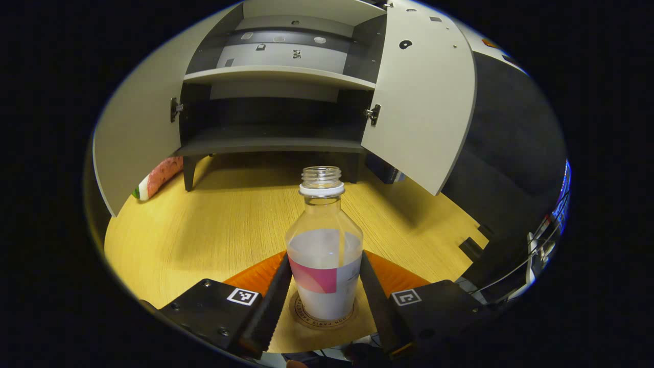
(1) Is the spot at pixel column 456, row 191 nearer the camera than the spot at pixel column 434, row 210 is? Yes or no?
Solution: No
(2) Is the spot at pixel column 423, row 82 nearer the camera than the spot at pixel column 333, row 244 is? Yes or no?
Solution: No
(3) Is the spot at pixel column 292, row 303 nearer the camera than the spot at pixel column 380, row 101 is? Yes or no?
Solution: Yes
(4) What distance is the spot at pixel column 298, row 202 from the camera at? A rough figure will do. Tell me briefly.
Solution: Approximately 303 millimetres.
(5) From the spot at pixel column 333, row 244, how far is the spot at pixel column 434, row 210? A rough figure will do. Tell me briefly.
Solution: About 376 millimetres apart.
